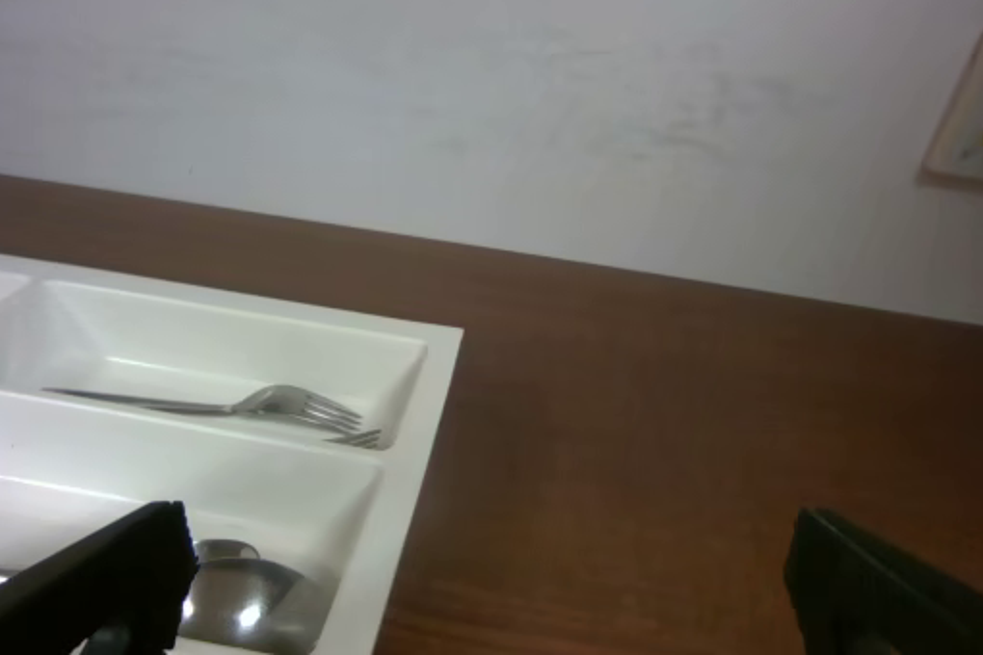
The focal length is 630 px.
- From the wrist camera, does the fork at pixel (x=282, y=401) show up left or right of the gripper? Format: JSON
- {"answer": "left"}
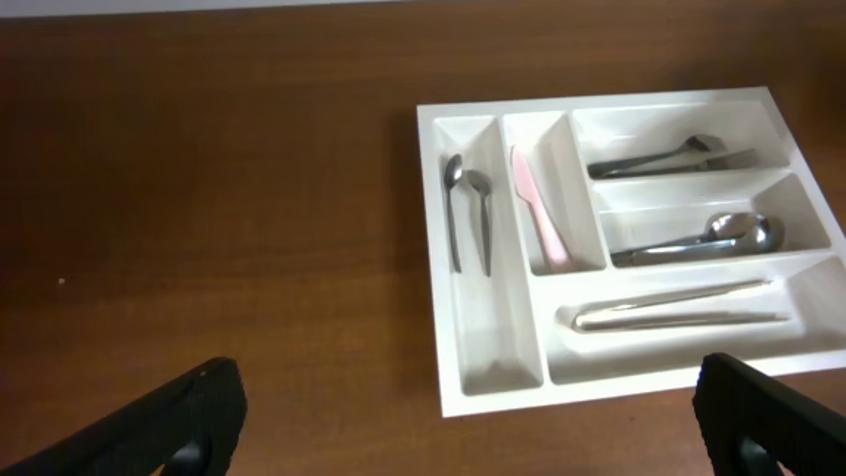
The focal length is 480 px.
- From the wrist camera, does the pink knife at pixel (x=554, y=249) show up left or right of the gripper? Format: JSON
- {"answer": "right"}
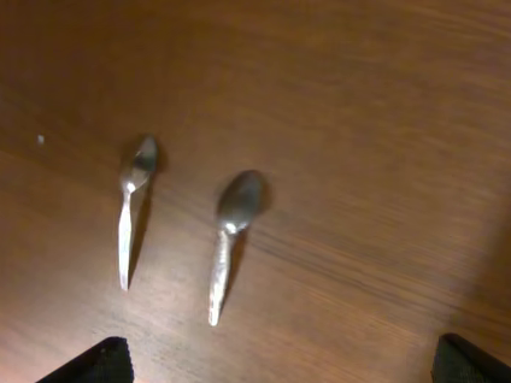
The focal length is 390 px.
- From the wrist camera, does the spoon at pixel (x=240, y=200) show up left or right of the gripper? Format: JSON
- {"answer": "left"}
